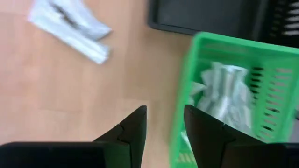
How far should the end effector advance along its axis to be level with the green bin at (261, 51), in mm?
46 millimeters

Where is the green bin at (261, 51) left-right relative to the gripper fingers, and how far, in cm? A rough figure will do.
right by 9 centimeters

